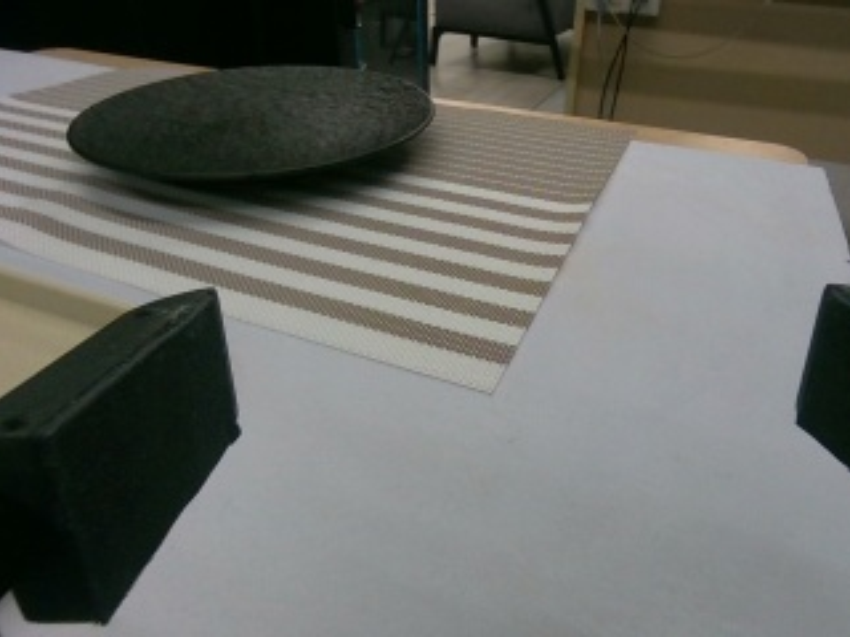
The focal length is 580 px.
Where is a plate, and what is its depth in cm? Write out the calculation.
Location: (258, 123)
Edge pixels: (73, 123), (428, 123)
Apparent size = 428 - 73 = 355 px
Physical size ≈ 20.2 cm
Distance = focal length · physical size / apparent size = 580 · 20.2 / 355 = 33.0 cm
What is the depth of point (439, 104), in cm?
44.4
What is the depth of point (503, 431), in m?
0.176
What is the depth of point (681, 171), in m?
0.340
